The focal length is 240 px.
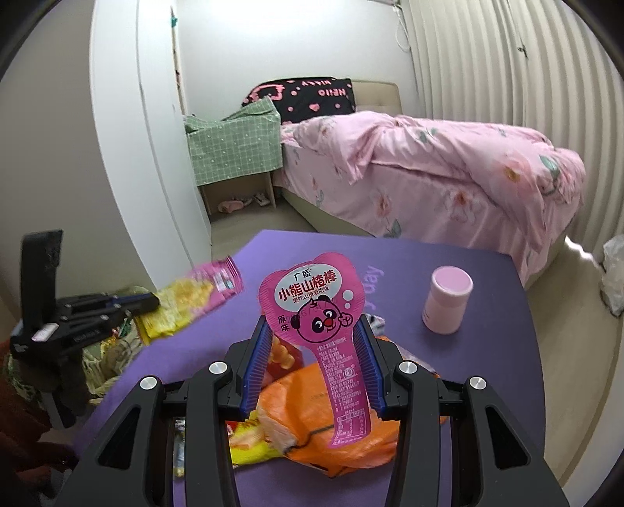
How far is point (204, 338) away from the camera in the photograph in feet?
1.022

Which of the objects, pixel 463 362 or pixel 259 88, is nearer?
pixel 463 362

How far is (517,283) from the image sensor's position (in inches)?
11.39

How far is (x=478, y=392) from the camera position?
56mm

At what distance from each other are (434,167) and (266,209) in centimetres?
167.0

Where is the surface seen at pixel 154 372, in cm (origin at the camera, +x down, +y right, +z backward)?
(15.6, -22.3, -26.3)

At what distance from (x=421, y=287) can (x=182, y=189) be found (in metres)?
1.144

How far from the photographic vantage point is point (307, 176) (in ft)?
4.393

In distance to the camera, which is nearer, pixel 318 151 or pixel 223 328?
pixel 223 328

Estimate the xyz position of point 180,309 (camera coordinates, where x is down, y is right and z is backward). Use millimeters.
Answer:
(49, -136, -221)

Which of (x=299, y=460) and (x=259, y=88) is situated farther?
(x=259, y=88)

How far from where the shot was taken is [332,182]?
1.054m

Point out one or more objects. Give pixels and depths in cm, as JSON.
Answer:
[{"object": "chip bag", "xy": [195, 300], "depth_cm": 23.0}, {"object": "pink bed", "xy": [429, 172], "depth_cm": 52.7}, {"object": "orange bag", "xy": [305, 407], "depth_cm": 17.6}, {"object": "pink bear-shaped wrapper", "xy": [316, 308], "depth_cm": 10.9}, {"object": "pink jar", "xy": [447, 298], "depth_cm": 23.2}]

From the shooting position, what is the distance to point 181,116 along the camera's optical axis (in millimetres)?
1291

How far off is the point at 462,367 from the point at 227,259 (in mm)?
298

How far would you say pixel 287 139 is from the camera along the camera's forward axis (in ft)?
5.211

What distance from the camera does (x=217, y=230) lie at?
1.834m

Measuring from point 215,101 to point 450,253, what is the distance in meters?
2.191
